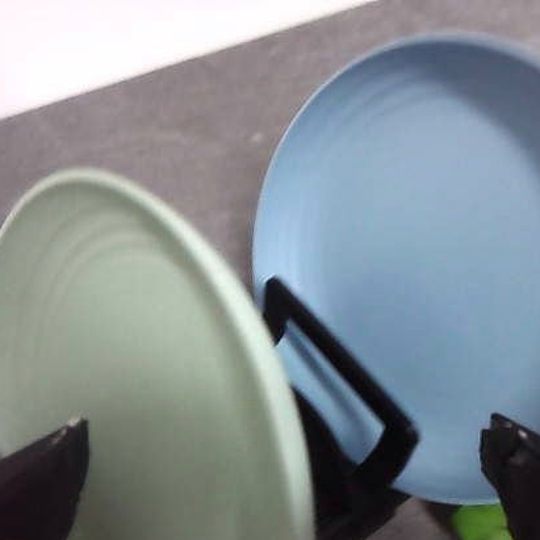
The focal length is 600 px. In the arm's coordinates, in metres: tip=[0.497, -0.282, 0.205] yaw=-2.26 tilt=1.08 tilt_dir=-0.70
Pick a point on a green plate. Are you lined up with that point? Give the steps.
Green plate: pixel (133, 406)
Spot straight below the gripper: (285, 508)
Error right in the picture ≈ -0.056 m
Error up in the picture ≈ 0.054 m
Picture right, in the arm's axes = (cos(yaw), sin(yaw)) = (cos(-2.26), sin(-2.26)) = (-0.636, -0.772)
Picture up, in the arm's axes = (-sin(yaw), cos(yaw)) = (0.772, -0.636)
Move = error right × picture right + error up × picture up = -0.056 × (-0.636, -0.772) + 0.054 × (0.772, -0.636) = (0.077, 0.009) m
Target = tip + move = (0.497, -0.282) + (0.077, 0.009) = (0.574, -0.273) m
Length of the move = √(0.077² + 0.009²) = 0.078 m
Lined up (within 0.02 m)? 0.078 ≥ 0.02, so no
